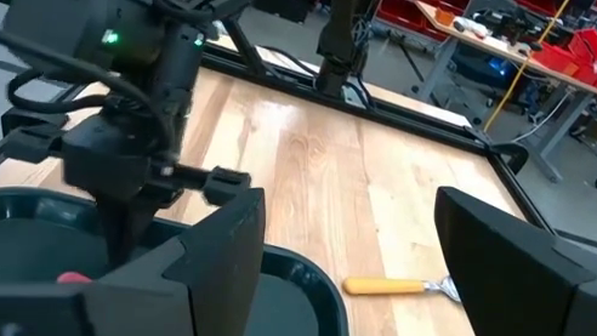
Q1. Q: fingertip offset to the orange-yellow handle in gripper frame? Tell me briefly.
A1. It's 4.0cm to the right, 23.1cm down and 22.8cm forward.

